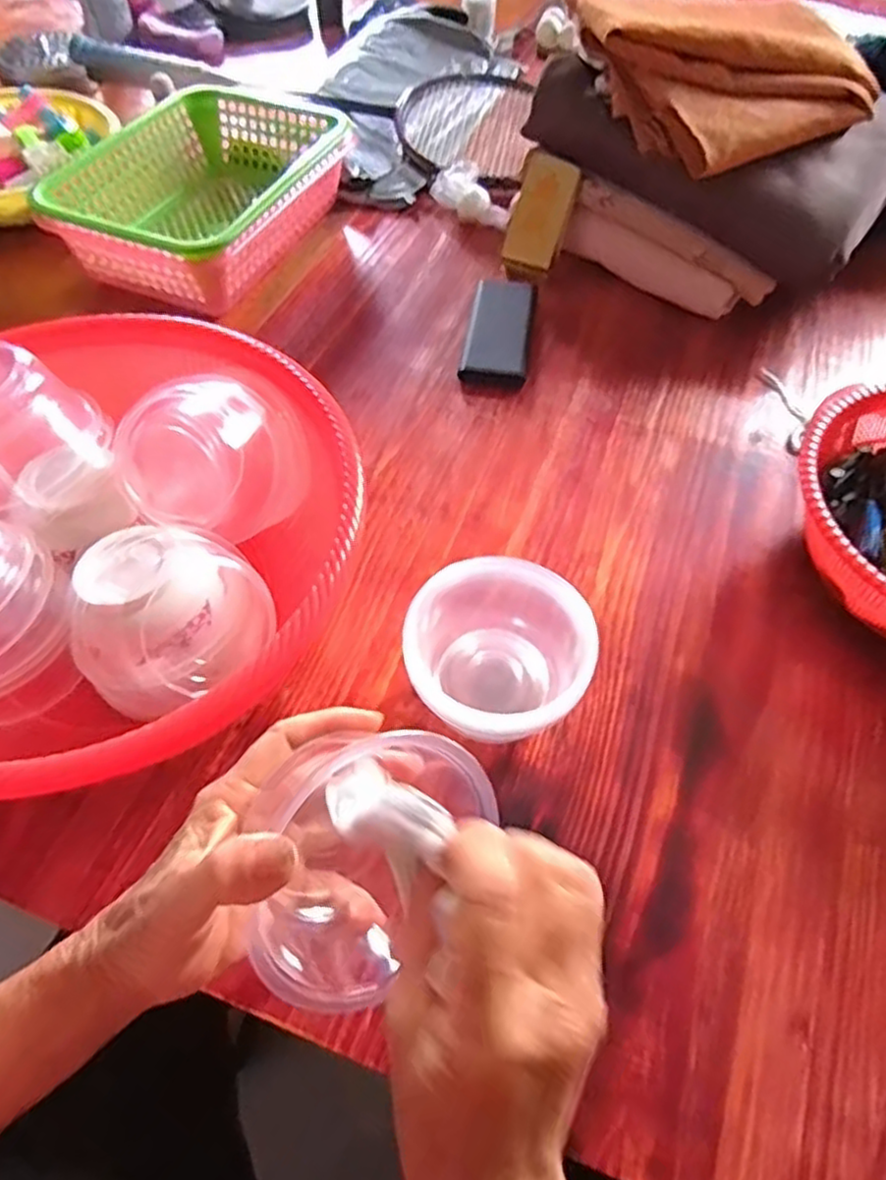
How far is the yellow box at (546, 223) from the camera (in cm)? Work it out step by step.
Edges: (557, 157), (520, 279)
Physical size ≈ 13.2 cm
Size in pixels = √((557 − 520)² + (279 − 157)²) = 127 px
Focal length ≈ 710 px
Distance = focal length × physical size ÷ size in pixels = 710 × 13.2 ÷ 127 = 73.8 cm
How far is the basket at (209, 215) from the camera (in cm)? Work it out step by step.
Edges: (101, 282), (287, 97)
Physical size ≈ 27.8 cm
Size in pixels = √((287 − 101)² + (282 − 97)²) = 262 px
Distance = focal length × physical size ÷ size in pixels = 710 × 27.8 ÷ 262 = 75.3 cm
